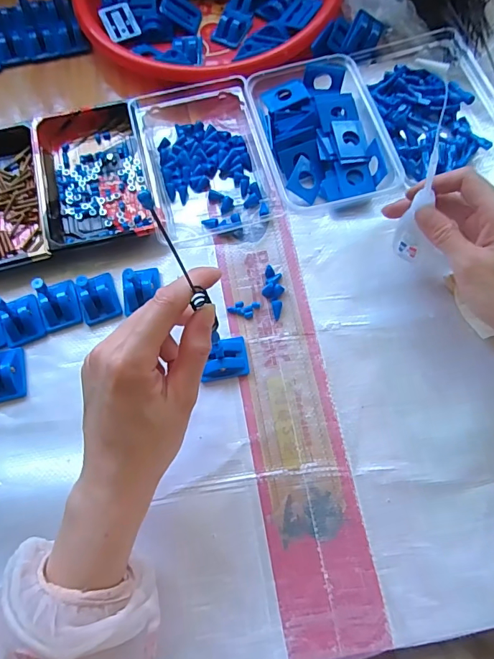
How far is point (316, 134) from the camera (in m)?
0.410
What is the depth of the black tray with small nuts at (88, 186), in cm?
43.3
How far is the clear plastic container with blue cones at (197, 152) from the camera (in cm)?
43.1
